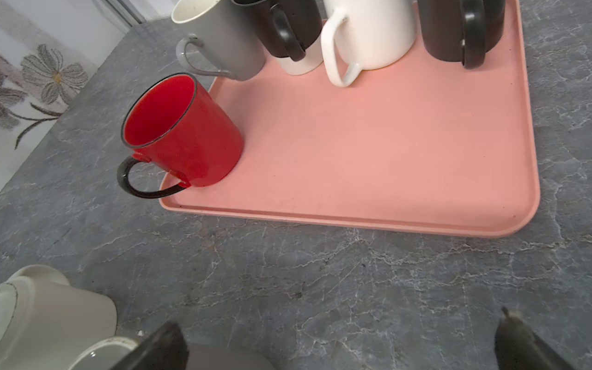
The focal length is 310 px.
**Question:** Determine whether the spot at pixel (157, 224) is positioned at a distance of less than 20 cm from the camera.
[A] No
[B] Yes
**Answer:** A

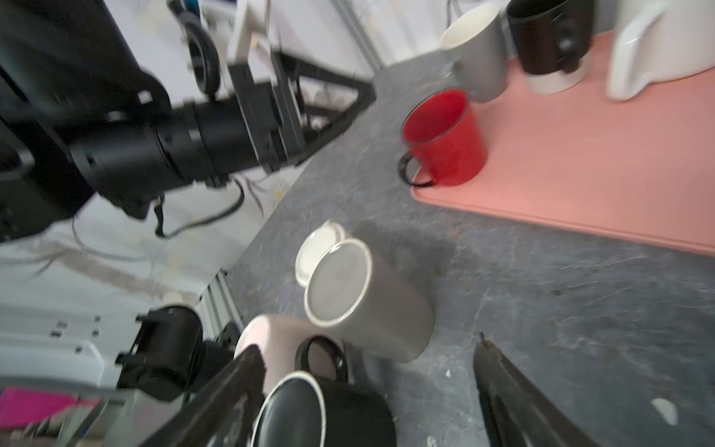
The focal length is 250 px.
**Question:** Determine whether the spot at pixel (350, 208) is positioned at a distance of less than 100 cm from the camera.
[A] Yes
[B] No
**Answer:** A

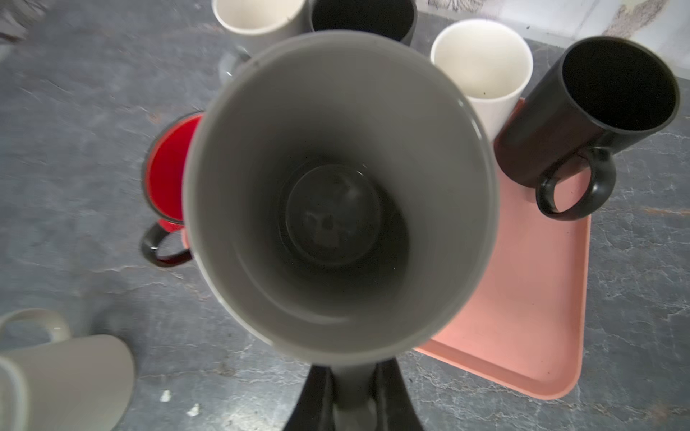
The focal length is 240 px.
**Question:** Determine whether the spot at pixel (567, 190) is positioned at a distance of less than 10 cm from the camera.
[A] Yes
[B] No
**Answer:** B

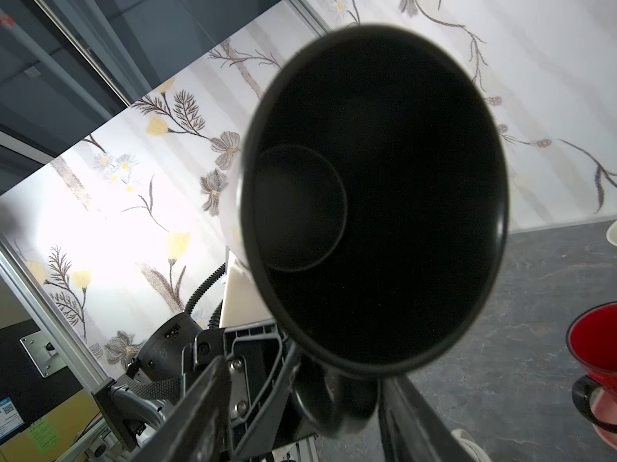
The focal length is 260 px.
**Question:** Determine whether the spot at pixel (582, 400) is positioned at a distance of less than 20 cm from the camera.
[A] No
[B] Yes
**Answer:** A

